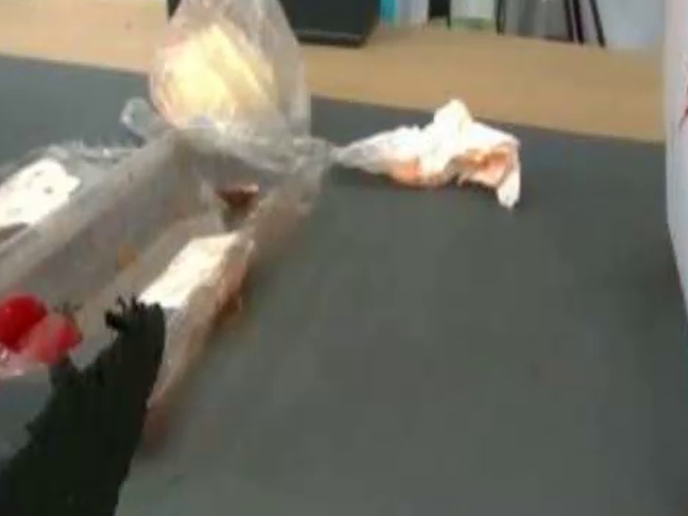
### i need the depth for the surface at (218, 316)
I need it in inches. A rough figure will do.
13 inches

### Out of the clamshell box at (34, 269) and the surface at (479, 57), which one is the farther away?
the surface at (479, 57)

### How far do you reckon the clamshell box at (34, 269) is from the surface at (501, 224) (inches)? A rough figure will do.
9 inches

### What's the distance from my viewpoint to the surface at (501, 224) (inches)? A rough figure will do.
16 inches

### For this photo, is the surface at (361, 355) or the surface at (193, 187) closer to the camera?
the surface at (361, 355)

